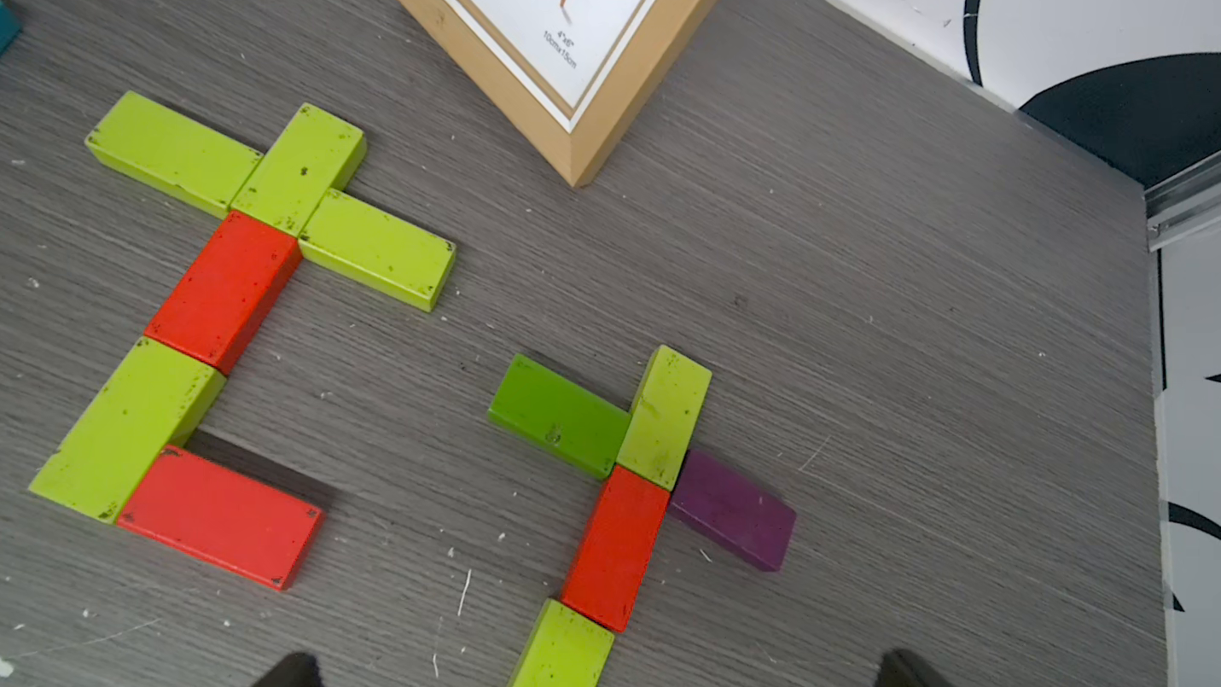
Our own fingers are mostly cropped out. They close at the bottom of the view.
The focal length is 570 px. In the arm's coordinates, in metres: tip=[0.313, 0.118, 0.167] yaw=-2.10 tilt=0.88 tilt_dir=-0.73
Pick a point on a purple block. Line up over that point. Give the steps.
Purple block: at (717, 502)
Where the gripper would land: (524, 638)
Error right in the picture ≈ 0.083 m
Error up in the picture ≈ 0.053 m
Picture right, in the arm's axes = (cos(yaw), sin(yaw)) = (cos(-2.10), sin(-2.10)) = (-0.505, -0.863)
Picture up, in the arm's axes = (-sin(yaw), cos(yaw)) = (0.863, -0.505)
Move = error right × picture right + error up × picture up = 0.083 × (-0.505, -0.863) + 0.053 × (0.863, -0.505) = (0.004, -0.098) m
New position = tip + move = (0.313, 0.118) + (0.004, -0.098) = (0.317, 0.020) m
Length of the move = √(0.004² + (-0.098)²) = 0.098 m
Lined up before moving (within 0.02 m)? 0.098 ≥ 0.02, so no
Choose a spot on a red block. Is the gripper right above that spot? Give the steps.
Red block: at (199, 509)
Where the gripper would land: (524, 638)
Error right in the picture ≈ -0.120 m
Error up in the picture ≈ 0.040 m
Picture right, in the arm's axes = (cos(yaw), sin(yaw)) = (cos(-2.10), sin(-2.10)) = (-0.505, -0.863)
Picture up, in the arm's axes = (-sin(yaw), cos(yaw)) = (0.863, -0.505)
Move = error right × picture right + error up × picture up = -0.120 × (-0.505, -0.863) + 0.040 × (0.863, -0.505) = (0.095, 0.083) m
New position = tip + move = (0.313, 0.118) + (0.095, 0.083) = (0.408, 0.201) m
Length of the move = √(0.095² + 0.083²) = 0.126 m
Lined up (within 0.02 m)? 0.126 ≥ 0.02, so no
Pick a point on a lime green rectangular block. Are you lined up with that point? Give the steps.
Lime green rectangular block: at (148, 142)
Where the gripper would land: (524, 638)
Error right in the picture ≈ -0.174 m
Error up in the picture ≈ 0.179 m
Picture right, in the arm's axes = (cos(yaw), sin(yaw)) = (cos(-2.10), sin(-2.10)) = (-0.505, -0.863)
Picture up, in the arm's axes = (-sin(yaw), cos(yaw)) = (0.863, -0.505)
Move = error right × picture right + error up × picture up = -0.174 × (-0.505, -0.863) + 0.179 × (0.863, -0.505) = (0.242, 0.060) m
New position = tip + move = (0.313, 0.118) + (0.242, 0.060) = (0.555, 0.178) m
Length of the move = √(0.242² + 0.060²) = 0.249 m
Lined up (within 0.02 m)? 0.249 ≥ 0.02, so no
